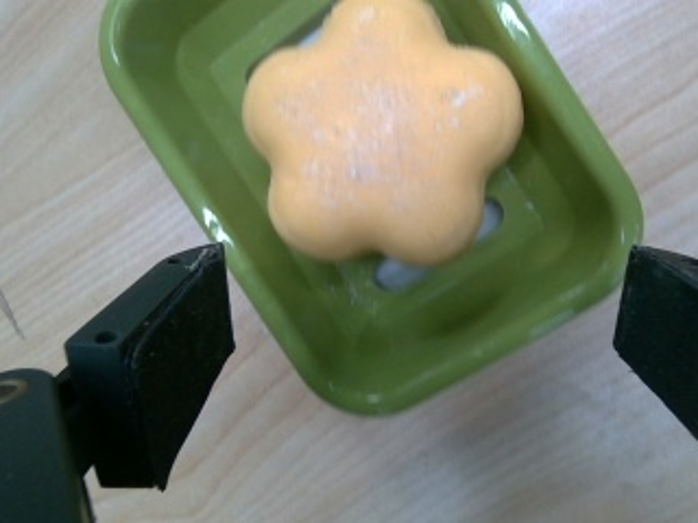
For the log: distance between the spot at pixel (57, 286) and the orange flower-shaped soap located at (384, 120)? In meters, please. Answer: Around 0.146 meters, point to point.
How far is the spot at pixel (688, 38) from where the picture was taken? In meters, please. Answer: 0.124 meters from the camera.
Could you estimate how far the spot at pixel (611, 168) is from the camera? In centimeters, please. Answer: Depth: 10.2 centimeters.
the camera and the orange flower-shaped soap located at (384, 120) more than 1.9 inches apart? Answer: Yes.
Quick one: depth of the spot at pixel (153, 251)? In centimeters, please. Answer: About 16.9 centimeters from the camera.
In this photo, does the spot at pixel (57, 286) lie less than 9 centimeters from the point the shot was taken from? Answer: No.
